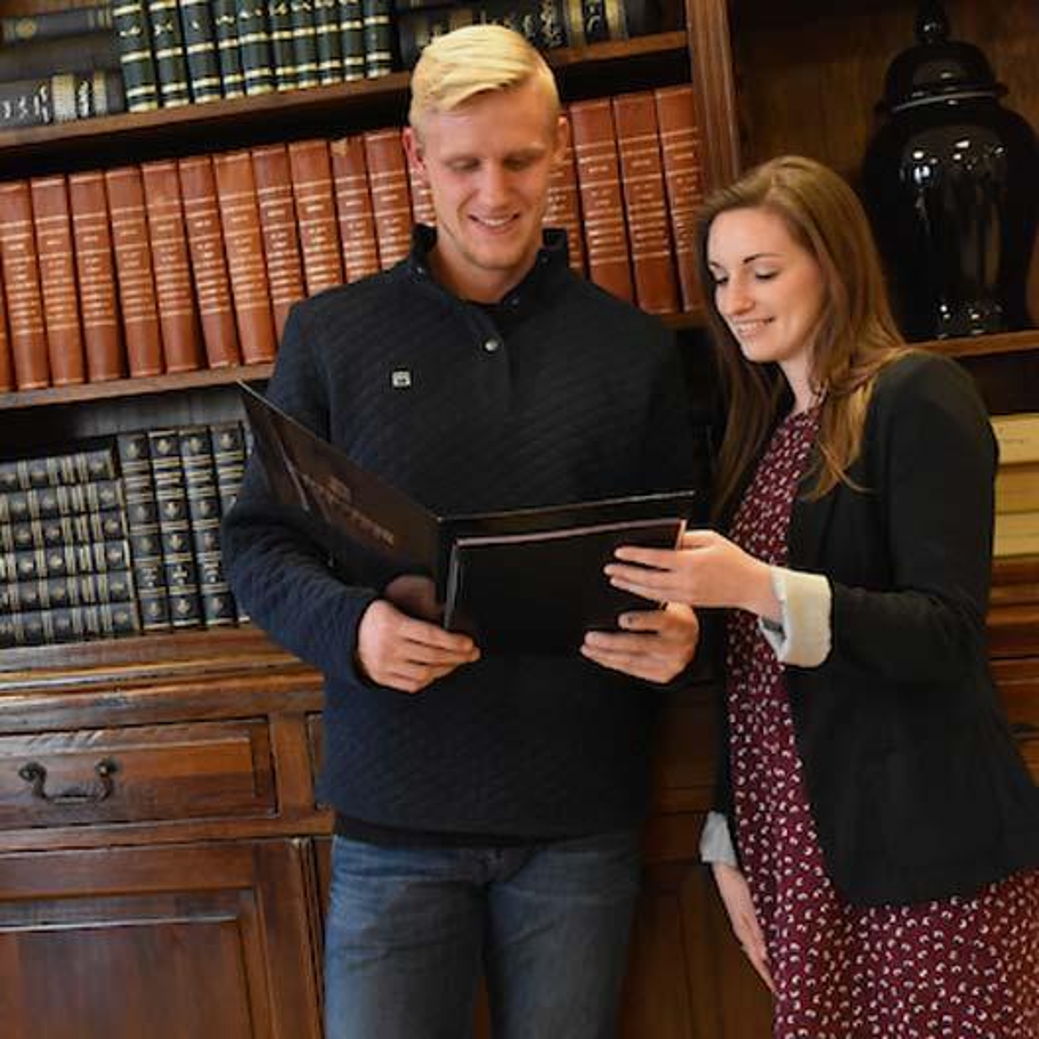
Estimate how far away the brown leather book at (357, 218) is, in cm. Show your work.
Endpoints: (346, 138), (361, 277)
Actual size ≈ 16.3 cm
Apparent size = sqrt((361 - 346)^2 + (277 - 138)^2) = 140 px
Focal length ≈ 1530 px
Depth = focal length * actual size / apparent size = 1530 * 16.3 / 140 = 178.1 cm
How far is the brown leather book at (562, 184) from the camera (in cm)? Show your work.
Endpoints: (562, 114), (578, 272)
Actual size ≈ 18.0 cm
Apparent size = sqrt((578 - 562)^2 + (272 - 114)^2) = 159 px
Depth = focal length * actual size / apparent size = 1530 * 18.0 / 159 = 173.2 cm
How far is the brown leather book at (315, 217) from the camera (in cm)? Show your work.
Endpoints: (306, 142), (324, 290)
Actual size ≈ 17.4 cm
Apparent size = sqrt((324 - 306)^2 + (290 - 142)^2) = 149 px
Depth = focal length * actual size / apparent size = 1530 * 17.4 / 149 = 178.7 cm
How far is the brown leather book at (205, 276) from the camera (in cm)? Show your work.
Endpoints: (193, 157), (224, 367)
Actual size ≈ 25.2 cm
Apparent size = sqrt((224 - 193)^2 + (367 - 157)^2) = 212 px
Depth = focal length * actual size / apparent size = 1530 * 25.2 / 212 = 181.9 cm
